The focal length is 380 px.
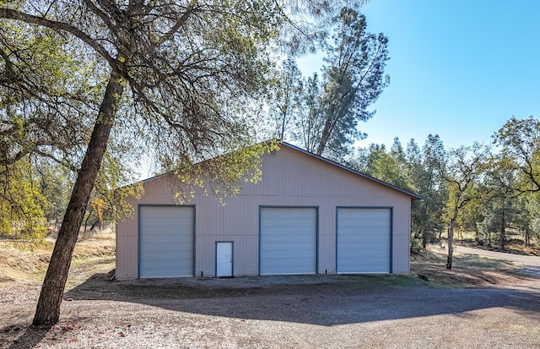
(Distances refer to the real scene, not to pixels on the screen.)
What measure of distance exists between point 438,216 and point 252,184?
2027 cm

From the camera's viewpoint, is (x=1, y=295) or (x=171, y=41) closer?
(x=171, y=41)

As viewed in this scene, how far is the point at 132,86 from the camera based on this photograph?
568cm

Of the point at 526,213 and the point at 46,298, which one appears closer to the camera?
the point at 46,298

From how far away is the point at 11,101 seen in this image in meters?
5.86

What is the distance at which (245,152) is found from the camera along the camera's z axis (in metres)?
7.27

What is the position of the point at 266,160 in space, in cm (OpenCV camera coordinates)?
(-15, -53, 1495)

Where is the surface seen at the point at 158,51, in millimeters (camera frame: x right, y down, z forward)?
(-1583, -1732, 5434)

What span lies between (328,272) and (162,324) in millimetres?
9318

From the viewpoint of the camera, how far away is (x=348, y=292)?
38.7 ft

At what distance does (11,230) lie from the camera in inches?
326

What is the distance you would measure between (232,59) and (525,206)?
41391 mm

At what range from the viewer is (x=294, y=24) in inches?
251

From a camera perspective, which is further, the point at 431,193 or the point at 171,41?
the point at 431,193

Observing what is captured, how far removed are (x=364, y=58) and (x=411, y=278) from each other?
13617 millimetres

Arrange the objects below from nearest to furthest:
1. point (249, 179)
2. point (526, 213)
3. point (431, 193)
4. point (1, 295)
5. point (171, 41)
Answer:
1. point (171, 41)
2. point (1, 295)
3. point (249, 179)
4. point (431, 193)
5. point (526, 213)

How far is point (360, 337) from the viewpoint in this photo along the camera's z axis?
22.2 ft

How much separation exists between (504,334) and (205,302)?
6479 mm

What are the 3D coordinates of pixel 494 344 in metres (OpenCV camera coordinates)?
(3.85, 2.91, 6.58)

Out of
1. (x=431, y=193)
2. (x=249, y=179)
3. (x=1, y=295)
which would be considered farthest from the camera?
(x=431, y=193)

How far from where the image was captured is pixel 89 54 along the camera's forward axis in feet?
20.0

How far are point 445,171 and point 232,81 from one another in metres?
18.8

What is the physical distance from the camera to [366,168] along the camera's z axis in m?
28.8
